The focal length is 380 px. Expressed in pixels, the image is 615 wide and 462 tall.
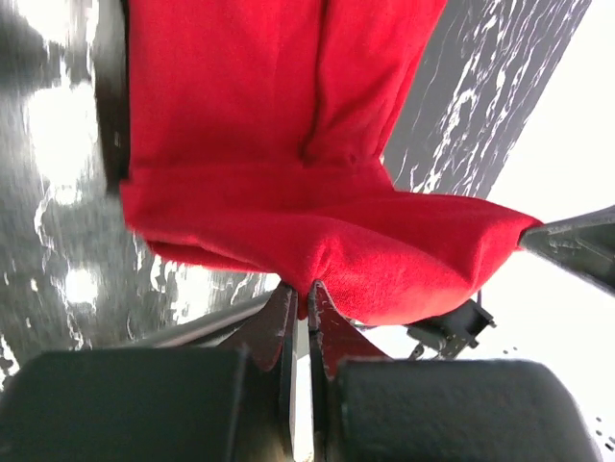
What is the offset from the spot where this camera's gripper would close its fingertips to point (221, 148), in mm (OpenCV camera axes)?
(-55, -75, 95)

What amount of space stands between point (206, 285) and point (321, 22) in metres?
0.224

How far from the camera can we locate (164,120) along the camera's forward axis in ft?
0.692

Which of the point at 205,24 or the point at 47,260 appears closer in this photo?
the point at 205,24

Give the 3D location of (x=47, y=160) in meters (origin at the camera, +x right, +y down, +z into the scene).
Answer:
(-0.136, -0.039, 0.193)

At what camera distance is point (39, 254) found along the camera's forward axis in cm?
21.7

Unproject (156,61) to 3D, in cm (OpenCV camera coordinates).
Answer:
(-7.9, -8.9, 19.1)

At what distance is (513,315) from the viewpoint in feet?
2.585

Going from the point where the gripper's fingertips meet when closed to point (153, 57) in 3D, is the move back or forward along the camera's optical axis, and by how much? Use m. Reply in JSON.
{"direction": "forward", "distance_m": 0.040}

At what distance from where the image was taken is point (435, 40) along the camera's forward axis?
34.6 cm

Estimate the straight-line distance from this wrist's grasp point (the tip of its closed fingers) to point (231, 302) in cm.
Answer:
23.3

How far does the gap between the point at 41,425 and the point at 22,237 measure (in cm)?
22.4

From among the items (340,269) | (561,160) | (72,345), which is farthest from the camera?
(561,160)

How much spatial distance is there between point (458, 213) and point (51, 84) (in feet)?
0.803

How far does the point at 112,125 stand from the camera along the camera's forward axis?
0.671ft

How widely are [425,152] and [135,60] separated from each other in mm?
349

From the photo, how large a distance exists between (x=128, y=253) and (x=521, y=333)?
0.806m

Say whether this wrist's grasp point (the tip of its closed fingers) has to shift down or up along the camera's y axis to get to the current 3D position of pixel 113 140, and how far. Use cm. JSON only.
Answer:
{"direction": "up", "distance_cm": 7.2}

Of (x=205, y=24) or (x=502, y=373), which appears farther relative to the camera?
(x=205, y=24)

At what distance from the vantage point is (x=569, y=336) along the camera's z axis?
0.720 meters

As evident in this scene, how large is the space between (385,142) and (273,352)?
30.5 centimetres

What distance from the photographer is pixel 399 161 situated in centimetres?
42.5

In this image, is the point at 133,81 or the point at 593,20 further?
the point at 593,20

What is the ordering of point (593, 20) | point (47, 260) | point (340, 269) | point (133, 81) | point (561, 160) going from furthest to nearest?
point (561, 160), point (593, 20), point (47, 260), point (133, 81), point (340, 269)

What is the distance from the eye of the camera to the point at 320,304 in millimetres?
114

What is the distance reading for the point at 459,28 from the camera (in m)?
0.361

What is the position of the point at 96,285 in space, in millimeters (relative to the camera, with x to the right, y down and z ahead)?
(-145, 35, 253)
